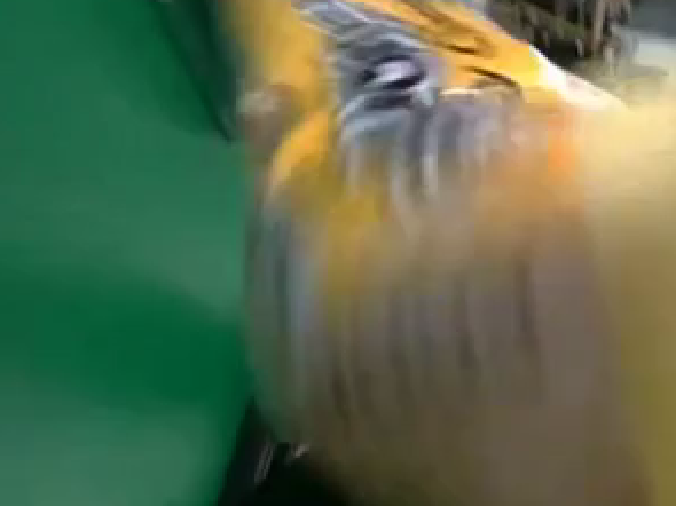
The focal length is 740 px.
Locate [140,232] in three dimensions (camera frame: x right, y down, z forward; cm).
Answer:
(-7.7, -0.8, 31.9)

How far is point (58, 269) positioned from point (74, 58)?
71 millimetres

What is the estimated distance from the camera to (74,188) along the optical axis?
0.273 metres

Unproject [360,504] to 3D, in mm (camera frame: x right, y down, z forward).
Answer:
(2, 22, 65)

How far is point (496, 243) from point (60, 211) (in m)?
0.240

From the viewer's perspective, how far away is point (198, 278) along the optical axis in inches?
14.81

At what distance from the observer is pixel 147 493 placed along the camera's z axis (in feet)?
1.266

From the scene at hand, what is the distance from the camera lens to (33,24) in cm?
23.6

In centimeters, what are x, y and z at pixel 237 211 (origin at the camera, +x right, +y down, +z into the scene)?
(-4.9, -2.1, 39.8)

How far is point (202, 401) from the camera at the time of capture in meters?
0.419

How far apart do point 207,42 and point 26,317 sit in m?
0.128

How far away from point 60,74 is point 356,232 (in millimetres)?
215

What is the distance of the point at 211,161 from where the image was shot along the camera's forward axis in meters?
0.358

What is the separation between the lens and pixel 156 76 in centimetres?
30.0

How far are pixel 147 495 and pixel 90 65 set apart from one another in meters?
0.220

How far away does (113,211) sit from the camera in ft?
0.978

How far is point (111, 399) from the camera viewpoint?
332mm

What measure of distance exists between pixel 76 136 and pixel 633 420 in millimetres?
247
